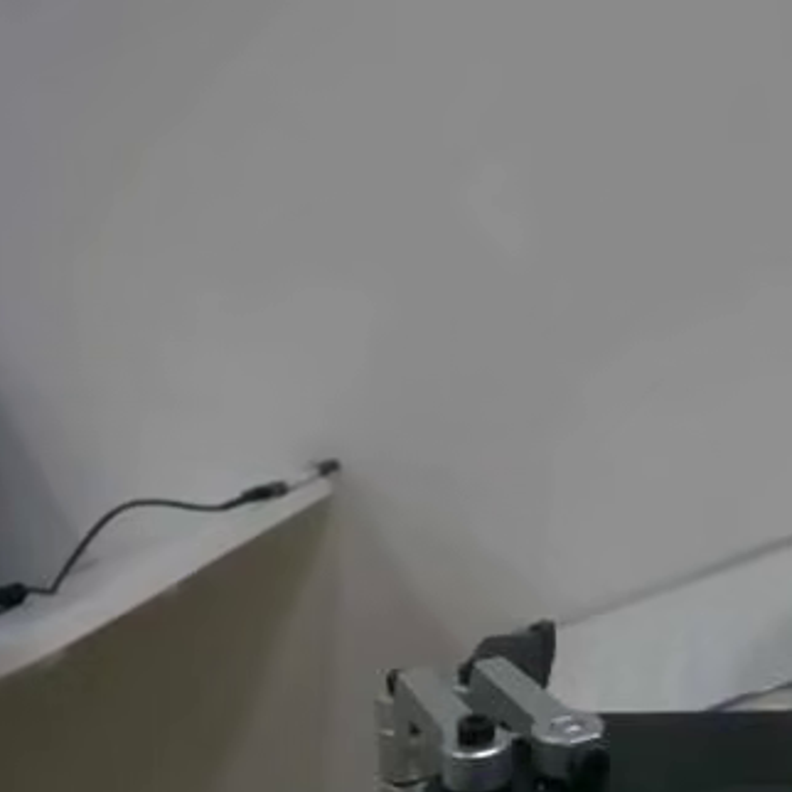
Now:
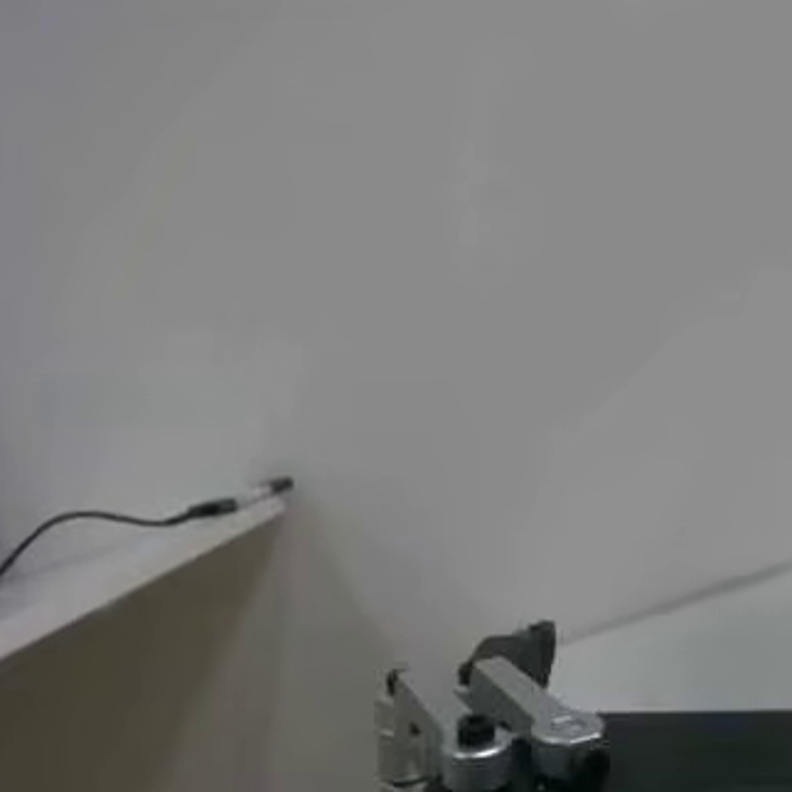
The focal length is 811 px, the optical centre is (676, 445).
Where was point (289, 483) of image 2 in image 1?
[335, 465]
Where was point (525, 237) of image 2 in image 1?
[551, 210]
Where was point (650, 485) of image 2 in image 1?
[686, 452]
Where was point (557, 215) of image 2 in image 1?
[581, 186]
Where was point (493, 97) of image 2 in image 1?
[512, 71]
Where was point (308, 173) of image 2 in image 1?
[336, 158]
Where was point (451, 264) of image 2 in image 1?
[479, 241]
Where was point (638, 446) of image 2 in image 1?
[672, 413]
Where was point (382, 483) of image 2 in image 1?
[424, 460]
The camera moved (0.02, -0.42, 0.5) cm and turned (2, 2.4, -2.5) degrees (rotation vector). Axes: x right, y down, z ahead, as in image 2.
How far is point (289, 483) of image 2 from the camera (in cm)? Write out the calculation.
In image 1: (335, 465)
Lens distortion: small
With the camera's turn undone = (335, 465) rotated by (-2, -2.4, 2.5) degrees = (293, 478)
Parallax in y = 478 - 483 = -5 px, too small to triangulate
Depth by eye: about 70.5 cm
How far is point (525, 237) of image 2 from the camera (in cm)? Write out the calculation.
In image 1: (551, 210)
Lens distortion: small
With the camera's turn undone = (551, 210) rotated by (-2, -2.4, 2.5) degrees = (527, 233)
Parallax in y = 233 - 237 = -4 px, too small to triangulate
Depth by eye: about 67.0 cm
